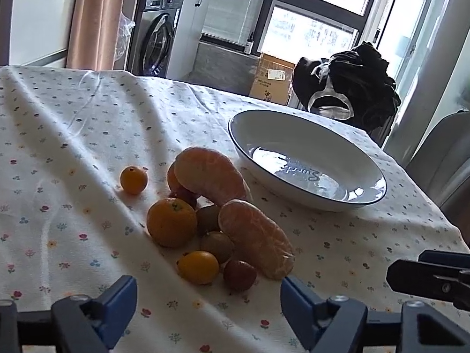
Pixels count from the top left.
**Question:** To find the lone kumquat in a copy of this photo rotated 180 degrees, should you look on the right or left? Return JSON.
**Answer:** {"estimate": "right"}

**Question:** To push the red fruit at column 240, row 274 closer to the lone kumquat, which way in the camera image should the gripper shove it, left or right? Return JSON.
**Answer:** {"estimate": "left"}

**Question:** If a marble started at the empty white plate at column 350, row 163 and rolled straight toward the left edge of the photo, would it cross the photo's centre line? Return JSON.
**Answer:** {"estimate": "yes"}

